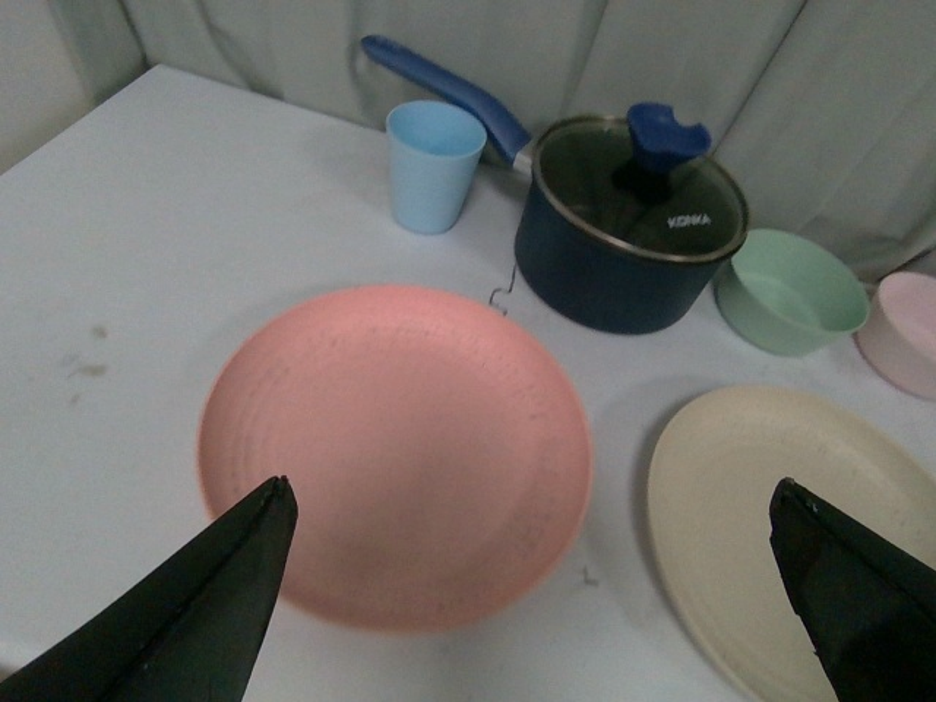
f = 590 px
Input: Quick check: fingertips to the pink plate at [424, 427], along the approach axis, how far in centimeters? Answer in a sentence.
Output: The approach depth from the fingertips to the pink plate at [424, 427] is about 22.2 cm.
Input: how far is the pink plate at [424, 427] off the gripper centerline, left or right in centimeters? Answer in a sentence.
Output: The side-to-side move that centers the gripper on the pink plate at [424, 427] is 3.6 cm to the left.
Input: By how much, and which way, is the light blue cup at [436, 139] off to the side of the gripper in centimeters? Answer in a sentence.
Output: The lateral move that lines the hand up with the light blue cup at [436, 139] is 3.4 cm to the left.
Input: sideways offset the cream plate at [742, 438] vs gripper
(in centimeters) Answer in a sentence.
Output: Centering the tool tip on the cream plate at [742, 438] calls for a sideways translation of 18.4 cm to the right.
Input: remaining gripper advance to the light blue cup at [436, 139] in centimeters? Answer in a sentence.
Output: In the gripper's forward direction, the gap from the tips to the light blue cup at [436, 139] measures 42.3 cm.
